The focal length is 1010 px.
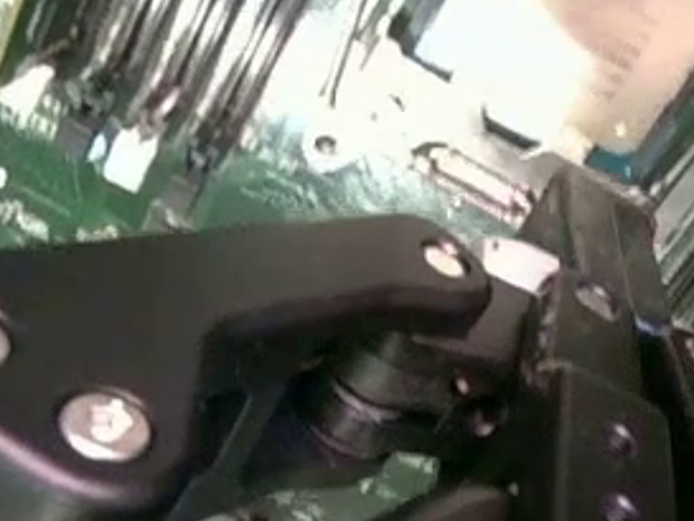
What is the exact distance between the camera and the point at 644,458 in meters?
0.091

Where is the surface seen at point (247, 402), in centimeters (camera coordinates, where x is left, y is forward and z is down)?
(1.0, 10.2, 1.4)

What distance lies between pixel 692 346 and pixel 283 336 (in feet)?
0.201

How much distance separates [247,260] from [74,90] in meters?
0.102

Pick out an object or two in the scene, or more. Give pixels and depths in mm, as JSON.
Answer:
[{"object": "silvery cpu", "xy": [575, 13], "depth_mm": 171}]

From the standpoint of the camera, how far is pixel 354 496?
0.802ft

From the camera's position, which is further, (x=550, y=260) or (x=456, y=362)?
(x=550, y=260)

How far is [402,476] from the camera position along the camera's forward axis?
24.1 centimetres

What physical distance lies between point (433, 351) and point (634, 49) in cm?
8.6

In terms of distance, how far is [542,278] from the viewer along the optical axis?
136 mm

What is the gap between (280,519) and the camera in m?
0.250

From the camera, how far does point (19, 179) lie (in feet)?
0.716

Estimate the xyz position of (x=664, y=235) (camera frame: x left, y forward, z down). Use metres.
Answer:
(-0.063, 0.193, -0.005)

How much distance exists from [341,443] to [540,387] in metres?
0.024

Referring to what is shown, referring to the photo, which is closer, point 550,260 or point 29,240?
point 550,260

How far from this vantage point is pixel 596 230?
149 millimetres

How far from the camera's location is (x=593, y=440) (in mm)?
91

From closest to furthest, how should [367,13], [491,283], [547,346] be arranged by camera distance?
1. [547,346]
2. [491,283]
3. [367,13]
